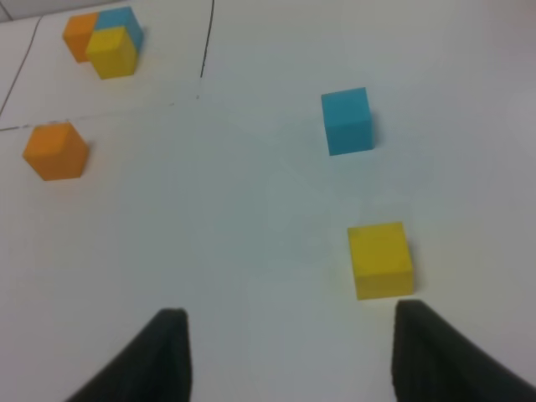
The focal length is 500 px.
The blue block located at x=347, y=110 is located 34 cm from the end effector's fingertips.
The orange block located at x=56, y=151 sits 42 cm from the gripper's fingertips.
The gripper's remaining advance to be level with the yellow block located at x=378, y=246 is 22 cm.
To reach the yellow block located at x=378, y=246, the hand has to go right.
